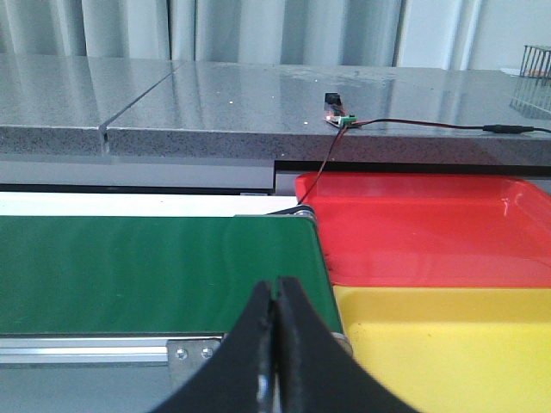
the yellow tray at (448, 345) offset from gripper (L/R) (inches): right by 5
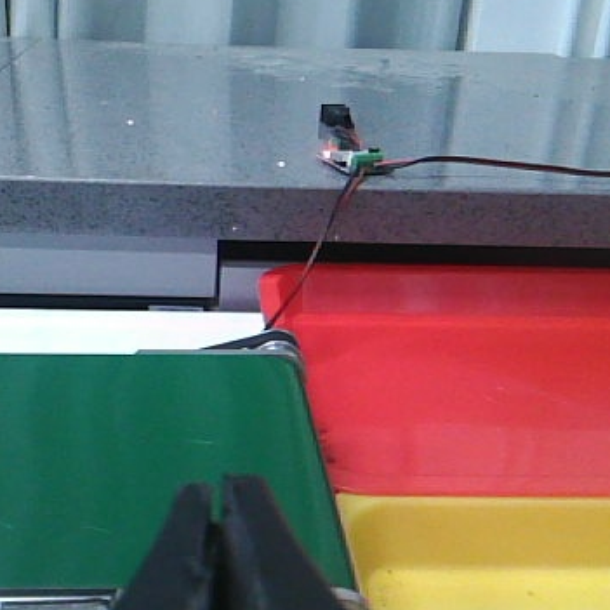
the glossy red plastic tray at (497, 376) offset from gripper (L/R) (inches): right by 7
